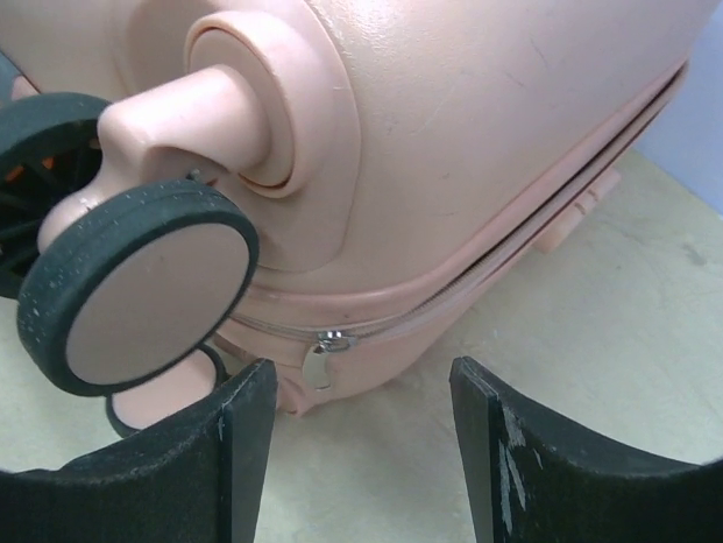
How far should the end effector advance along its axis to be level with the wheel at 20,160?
0.7 centimetres
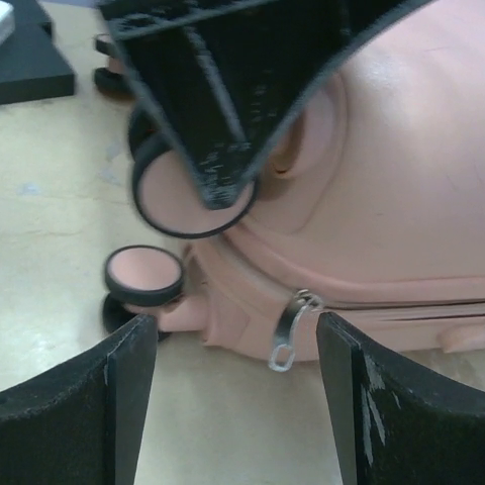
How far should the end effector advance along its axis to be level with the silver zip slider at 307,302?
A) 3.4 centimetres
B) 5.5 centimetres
B) 5.5 centimetres
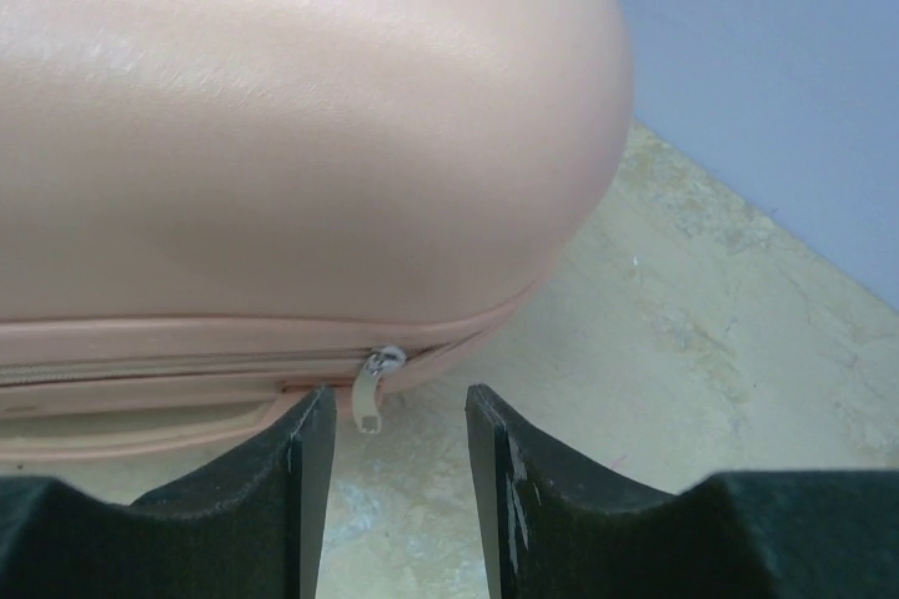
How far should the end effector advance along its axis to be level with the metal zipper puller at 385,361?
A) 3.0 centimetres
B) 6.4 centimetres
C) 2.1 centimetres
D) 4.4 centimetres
D) 4.4 centimetres
